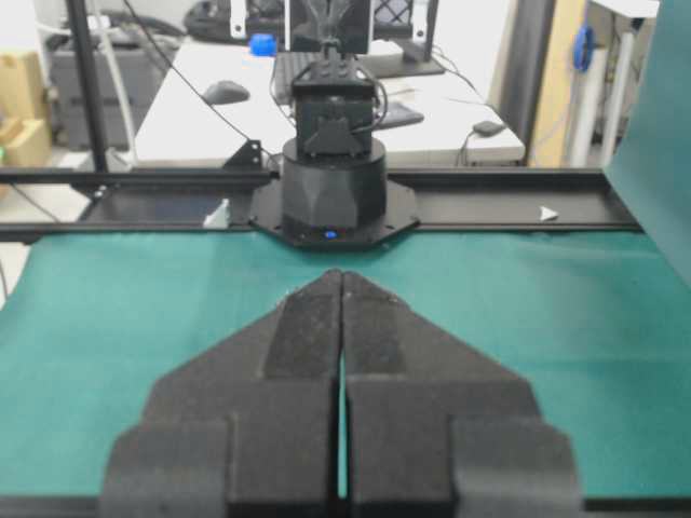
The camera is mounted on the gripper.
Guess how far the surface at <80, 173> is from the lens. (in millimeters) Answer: 920mm.
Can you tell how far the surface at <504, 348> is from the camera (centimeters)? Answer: 63.0cm.
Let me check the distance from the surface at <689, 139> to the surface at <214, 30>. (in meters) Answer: 1.227m.
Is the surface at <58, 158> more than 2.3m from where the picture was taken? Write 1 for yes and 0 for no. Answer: 1
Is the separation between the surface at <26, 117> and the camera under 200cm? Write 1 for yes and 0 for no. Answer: 0
